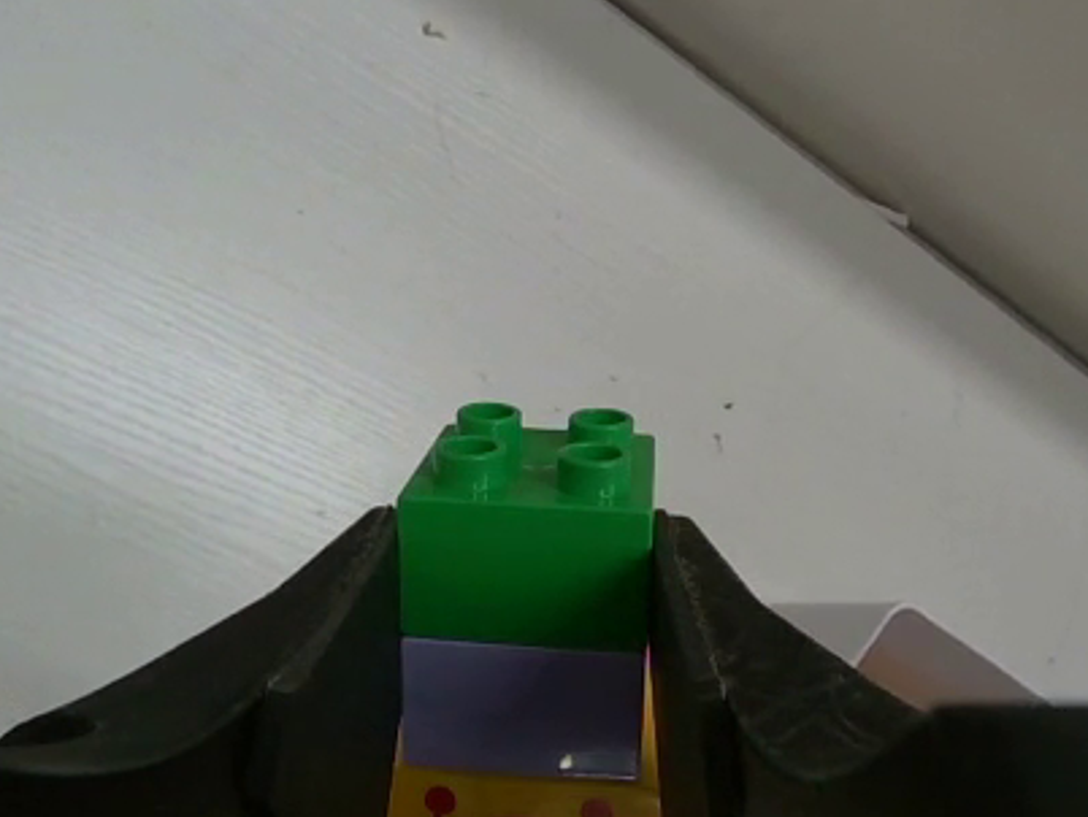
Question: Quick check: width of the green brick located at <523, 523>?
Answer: 31 mm wide.

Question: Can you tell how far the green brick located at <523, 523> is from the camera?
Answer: Depth: 131 mm.

